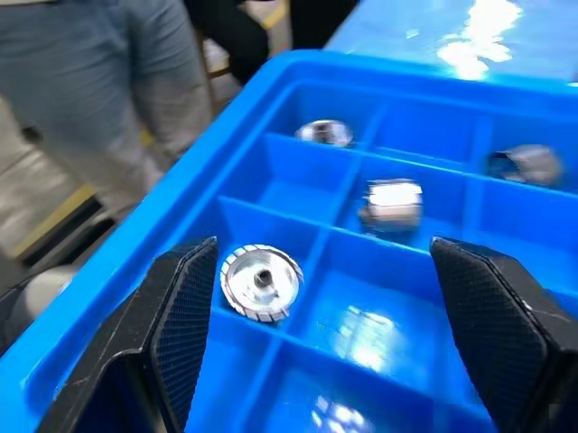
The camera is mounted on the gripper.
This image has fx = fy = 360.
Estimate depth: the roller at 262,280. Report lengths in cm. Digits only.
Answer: 14.9
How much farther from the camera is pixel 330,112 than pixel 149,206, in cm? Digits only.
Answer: 6.6
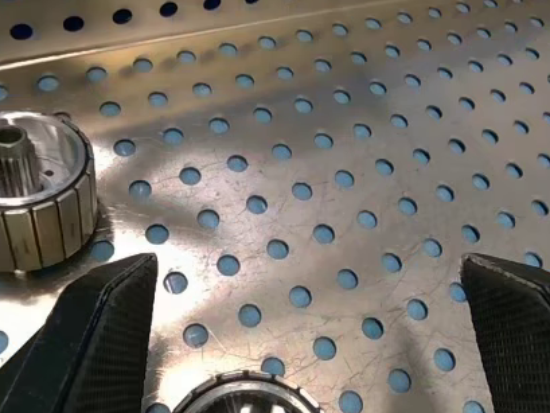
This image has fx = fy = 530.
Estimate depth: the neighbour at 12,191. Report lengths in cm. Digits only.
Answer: 11.9
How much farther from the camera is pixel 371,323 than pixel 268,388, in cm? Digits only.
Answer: 3.1
